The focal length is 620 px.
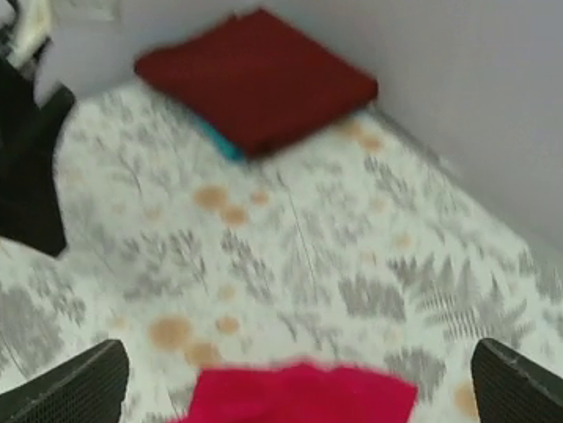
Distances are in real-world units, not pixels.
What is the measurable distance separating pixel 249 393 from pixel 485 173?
38.2cm

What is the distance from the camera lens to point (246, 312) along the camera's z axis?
59.6 centimetres

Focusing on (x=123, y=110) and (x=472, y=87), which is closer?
(x=472, y=87)

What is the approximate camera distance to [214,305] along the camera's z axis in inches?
23.65

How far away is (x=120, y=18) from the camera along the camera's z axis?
84.1 cm

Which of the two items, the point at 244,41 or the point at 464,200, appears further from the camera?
the point at 244,41

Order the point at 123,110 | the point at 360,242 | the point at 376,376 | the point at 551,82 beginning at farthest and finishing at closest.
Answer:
the point at 123,110 → the point at 360,242 → the point at 551,82 → the point at 376,376

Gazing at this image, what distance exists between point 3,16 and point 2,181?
45.5cm

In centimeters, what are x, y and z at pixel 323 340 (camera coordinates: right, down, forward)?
(3.9, 12.1, 57.2)

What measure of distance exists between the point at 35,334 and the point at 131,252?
0.126 m

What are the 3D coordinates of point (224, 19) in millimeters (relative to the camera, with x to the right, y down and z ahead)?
(-84, -280, 944)

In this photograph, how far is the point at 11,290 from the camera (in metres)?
0.616

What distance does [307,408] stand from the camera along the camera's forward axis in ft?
1.694

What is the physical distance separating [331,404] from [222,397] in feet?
0.312

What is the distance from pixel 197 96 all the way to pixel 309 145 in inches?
5.83

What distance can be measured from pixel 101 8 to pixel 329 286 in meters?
0.344

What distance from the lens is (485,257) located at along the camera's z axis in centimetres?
64.4

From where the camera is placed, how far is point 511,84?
0.637 metres

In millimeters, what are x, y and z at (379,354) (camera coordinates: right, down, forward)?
(91, 133, 561)

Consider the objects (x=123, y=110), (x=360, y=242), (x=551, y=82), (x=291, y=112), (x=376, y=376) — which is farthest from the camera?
(x=123, y=110)

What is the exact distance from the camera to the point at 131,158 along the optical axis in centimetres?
75.2

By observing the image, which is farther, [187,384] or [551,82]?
[551,82]

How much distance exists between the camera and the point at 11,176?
372mm
